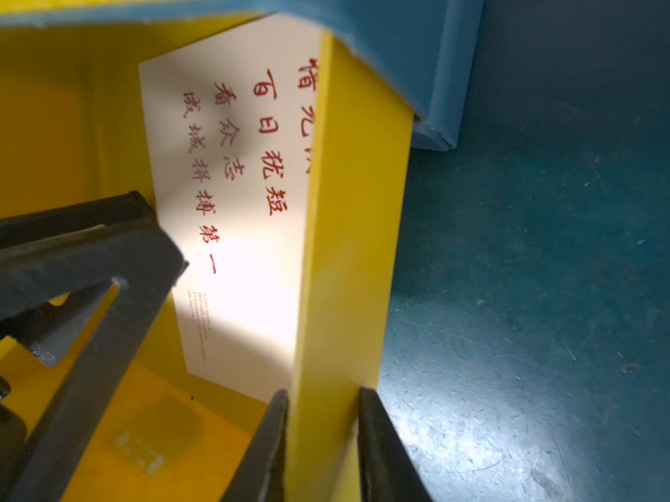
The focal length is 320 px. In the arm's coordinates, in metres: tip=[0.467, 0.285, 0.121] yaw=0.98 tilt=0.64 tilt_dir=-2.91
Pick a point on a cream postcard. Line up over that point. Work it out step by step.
Cream postcard: pixel (248, 254)
Where the gripper would land: (404, 313)
Error right in the picture ≈ -0.046 m
Error up in the picture ≈ 0.038 m
Picture right, in the arm's axes = (cos(yaw), sin(yaw)) = (cos(0.98), sin(0.98)) = (0.557, 0.830)
Picture up, in the arm's axes = (-sin(yaw), cos(yaw)) = (-0.830, 0.557)
Move = error right * picture right + error up * picture up = -0.046 * (0.557, 0.830) + 0.038 * (-0.830, 0.557) = (-0.057, -0.017) m
Goal = tip + move = (0.467, 0.285) + (-0.057, -0.017) = (0.410, 0.268) m
Length of the move = sqrt((-0.057)^2 + (-0.017)^2) = 0.059 m
Already lined up (within 0.02 m)? 0.059 >= 0.02, so no
